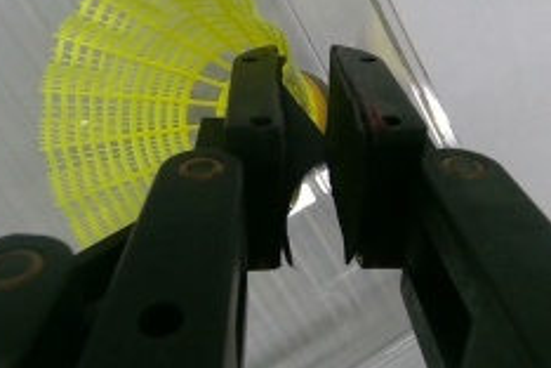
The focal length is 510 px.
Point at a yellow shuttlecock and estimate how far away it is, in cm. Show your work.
Location: (161, 27)
Edge pixels: (42, 141), (262, 19)
Size in pixels = √((262 − 42)² + (141 − 19)²) = 252 px
Real size ≈ 7.6 cm
Distance from the camera = focal length × real size / size in pixels = 510 × 7.6 / 252 = 15.4 cm
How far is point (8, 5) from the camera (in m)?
0.149
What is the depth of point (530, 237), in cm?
6.4
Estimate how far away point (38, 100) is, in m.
0.154
